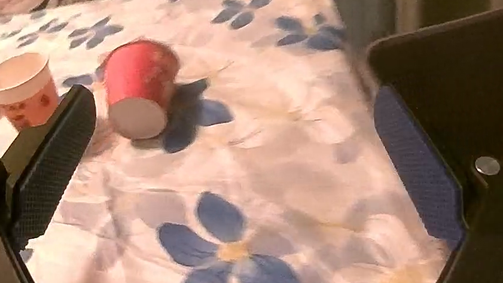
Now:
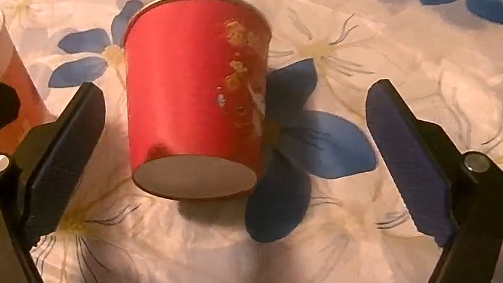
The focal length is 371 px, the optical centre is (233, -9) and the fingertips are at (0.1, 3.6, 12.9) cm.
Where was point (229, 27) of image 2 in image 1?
[155, 54]
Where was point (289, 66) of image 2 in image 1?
[193, 82]
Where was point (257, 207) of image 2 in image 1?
[169, 139]
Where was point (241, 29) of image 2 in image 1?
[160, 55]
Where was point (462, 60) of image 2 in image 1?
[292, 71]
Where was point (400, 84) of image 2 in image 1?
[253, 85]
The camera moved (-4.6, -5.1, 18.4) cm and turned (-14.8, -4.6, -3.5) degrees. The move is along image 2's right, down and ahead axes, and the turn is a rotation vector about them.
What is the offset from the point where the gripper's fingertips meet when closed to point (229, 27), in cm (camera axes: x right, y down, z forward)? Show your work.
In image 1: (155, 54)
Lens distortion: small
With the camera's turn undone = (155, 54) rotated by (14.8, 4.6, 3.5) degrees = (186, -47)
Parallax in y = -47 − 27 = -74 px
Pixels from centre = -47 − (-9) = -38 px
Depth = (focal length × move down − pixels from centre × move ahead) ÷ parallax = (371 × (-5.1) − (-38) × 18.4) ÷ (-74) = (-1892.1 − (-699.2)) ÷ (-74) = -1192.9 ÷ (-74) = 16.1 cm
Right of the camera = (x − centre x) × depth ÷ focal length = (229 − 233) × 16.1 ÷ 371 = -0.2 cm
Down from the camera = (y − centre y) × depth ÷ focal length = (27 − (-9)) × 16.1 ÷ 371 = 1.6 cm
From the fingertips = (right, down, depth) − fingertips = (-0.2, 1.6, 16.1) − (0.1, 3.6, 12.9) = (-0.3, -2.0, 3.2) cm
Between the fingers? no
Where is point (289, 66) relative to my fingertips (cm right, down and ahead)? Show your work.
In image 1: (193, 82)
Lens distortion: small
With the camera's turn undone = (193, 82) rotated by (14.8, 4.6, 3.5) degrees = (221, -17)
Parallax in y = -17 − 66 = -83 px
Pixels from centre = -17 − (-9) = -8 px
Depth = (focal length × move down − pixels from centre × move ahead) ÷ parallax = (371 × (-5.1) − (-8) × 18.4) ÷ (-83) = (-1892.1 − (-147.2)) ÷ (-83) = -1744.9 ÷ (-83) = 21.0 cm
Right of the camera = (x − centre x) × depth ÷ focal length = (289 − 233) × 21.0 ÷ 371 = 3.2 cm
Down from the camera = (y − centre y) × depth ÷ focal length = (66 − (-9)) × 21.0 ÷ 371 = 4.2 cm
From the fingertips = (right, down, depth) − fingertips = (3.2, 4.2, 21.0) − (0.1, 3.6, 12.9) = (3.1, 0.6, 8.1) cm
Between the fingers? no
